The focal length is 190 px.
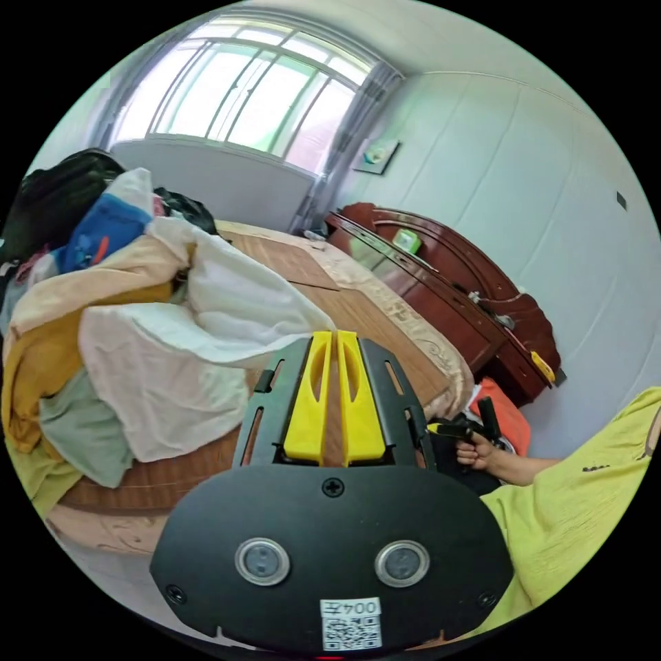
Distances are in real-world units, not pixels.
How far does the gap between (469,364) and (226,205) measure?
287.3 cm

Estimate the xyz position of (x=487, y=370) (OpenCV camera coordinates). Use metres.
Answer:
(0.963, 0.211, 0.984)

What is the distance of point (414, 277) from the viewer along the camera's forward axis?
135.9 centimetres

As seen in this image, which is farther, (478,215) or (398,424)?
(478,215)

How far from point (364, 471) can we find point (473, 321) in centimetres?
134.0

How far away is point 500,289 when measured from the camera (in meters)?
1.047

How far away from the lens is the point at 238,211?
195.1 cm

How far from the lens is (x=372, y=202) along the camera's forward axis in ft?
6.315

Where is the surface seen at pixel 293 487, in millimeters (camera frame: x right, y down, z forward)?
(-12, 43, 45)

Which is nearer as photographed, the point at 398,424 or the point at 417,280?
the point at 398,424

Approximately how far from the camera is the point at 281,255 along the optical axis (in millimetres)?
1273

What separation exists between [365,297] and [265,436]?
1.332 meters

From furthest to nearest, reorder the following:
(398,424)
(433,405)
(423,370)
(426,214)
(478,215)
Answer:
(426,214)
(478,215)
(423,370)
(433,405)
(398,424)

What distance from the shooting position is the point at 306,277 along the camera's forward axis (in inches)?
44.64

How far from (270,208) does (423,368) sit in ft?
8.470

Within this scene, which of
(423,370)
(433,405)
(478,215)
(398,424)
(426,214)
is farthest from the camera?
(426,214)

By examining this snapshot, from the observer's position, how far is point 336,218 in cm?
209.5

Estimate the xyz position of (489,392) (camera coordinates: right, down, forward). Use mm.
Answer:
(895, 317, 884)

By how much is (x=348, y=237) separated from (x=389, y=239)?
43.2cm

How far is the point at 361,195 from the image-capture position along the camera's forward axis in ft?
6.709

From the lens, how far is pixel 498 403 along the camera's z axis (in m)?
0.813

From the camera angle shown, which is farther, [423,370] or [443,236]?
[443,236]

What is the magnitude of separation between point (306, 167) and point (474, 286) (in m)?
2.542
